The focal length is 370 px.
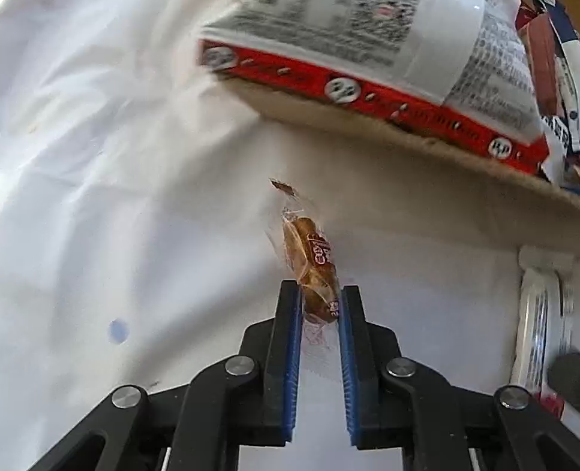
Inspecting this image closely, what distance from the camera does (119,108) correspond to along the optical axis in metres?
0.173

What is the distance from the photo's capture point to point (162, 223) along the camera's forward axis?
15.6 cm

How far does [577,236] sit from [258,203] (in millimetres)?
177

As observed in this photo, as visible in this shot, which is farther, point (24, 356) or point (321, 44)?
point (24, 356)

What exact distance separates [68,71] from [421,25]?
204 millimetres

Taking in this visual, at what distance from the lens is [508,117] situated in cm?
8.2

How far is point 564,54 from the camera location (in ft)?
0.405

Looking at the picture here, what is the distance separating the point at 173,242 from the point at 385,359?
0.346 ft

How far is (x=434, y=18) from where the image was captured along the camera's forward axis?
0.067 metres

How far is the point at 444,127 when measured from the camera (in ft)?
0.291

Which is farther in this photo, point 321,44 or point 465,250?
point 465,250

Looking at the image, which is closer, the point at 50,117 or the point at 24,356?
the point at 24,356

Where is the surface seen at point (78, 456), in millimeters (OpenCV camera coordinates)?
(-42, 44, 54)

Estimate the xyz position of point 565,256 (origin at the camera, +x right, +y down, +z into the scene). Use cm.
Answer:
(14.8, 1.5, 16.0)

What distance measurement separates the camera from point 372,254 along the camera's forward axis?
161 millimetres

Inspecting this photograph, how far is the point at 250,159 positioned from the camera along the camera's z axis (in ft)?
0.554

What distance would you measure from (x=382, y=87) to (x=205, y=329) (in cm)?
11.6
